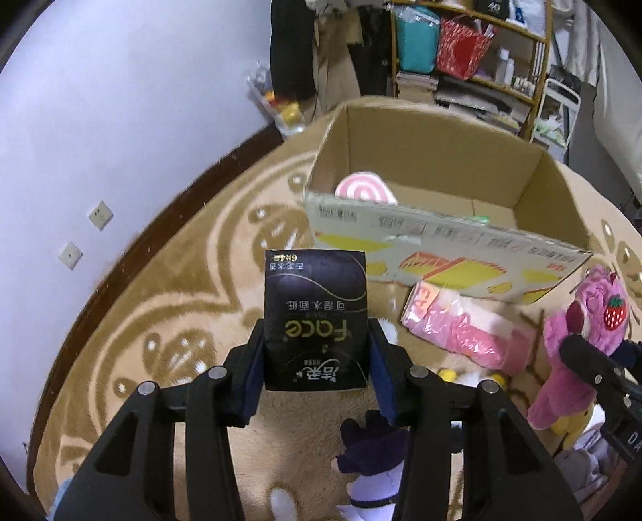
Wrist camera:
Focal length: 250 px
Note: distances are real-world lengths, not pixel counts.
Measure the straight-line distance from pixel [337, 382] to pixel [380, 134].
24.5 centimetres
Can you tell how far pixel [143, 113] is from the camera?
62.8 centimetres
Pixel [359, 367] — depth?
9.9 centimetres
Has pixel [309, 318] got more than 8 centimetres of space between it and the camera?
yep
